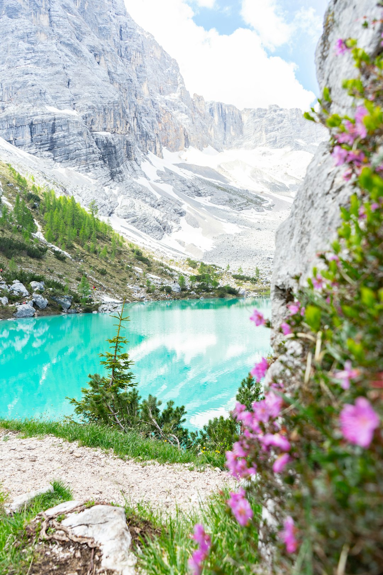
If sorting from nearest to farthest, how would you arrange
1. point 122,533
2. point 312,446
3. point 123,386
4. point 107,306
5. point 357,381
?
point 357,381
point 312,446
point 122,533
point 123,386
point 107,306

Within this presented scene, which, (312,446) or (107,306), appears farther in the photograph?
(107,306)

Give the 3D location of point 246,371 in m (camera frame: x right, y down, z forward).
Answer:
(3.49, 5.31, 18.84)

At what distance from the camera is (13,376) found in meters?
18.1

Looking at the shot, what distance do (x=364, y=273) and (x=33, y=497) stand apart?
430 cm

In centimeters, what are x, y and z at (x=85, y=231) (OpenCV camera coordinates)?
(-2523, -1327, 7119)

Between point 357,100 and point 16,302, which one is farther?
point 16,302

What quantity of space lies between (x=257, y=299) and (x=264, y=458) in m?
69.1

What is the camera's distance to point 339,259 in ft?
3.84

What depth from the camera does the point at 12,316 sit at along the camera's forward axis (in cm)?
3541

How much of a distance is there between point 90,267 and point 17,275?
20.7 metres

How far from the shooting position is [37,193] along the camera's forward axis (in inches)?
2906

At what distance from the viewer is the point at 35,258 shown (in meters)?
49.3

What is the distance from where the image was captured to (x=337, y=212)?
1.67 metres

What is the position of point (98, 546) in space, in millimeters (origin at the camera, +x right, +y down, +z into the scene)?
(-755, 2092, 2404)

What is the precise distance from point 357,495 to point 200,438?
763cm

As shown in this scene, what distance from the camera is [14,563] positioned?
2.26 m

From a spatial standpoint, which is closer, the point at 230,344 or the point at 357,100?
the point at 357,100

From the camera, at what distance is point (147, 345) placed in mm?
25922

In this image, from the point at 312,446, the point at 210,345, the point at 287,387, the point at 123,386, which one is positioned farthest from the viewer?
the point at 210,345

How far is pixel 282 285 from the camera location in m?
2.34

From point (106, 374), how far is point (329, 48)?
19.6m

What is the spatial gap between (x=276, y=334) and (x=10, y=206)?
70.2 metres
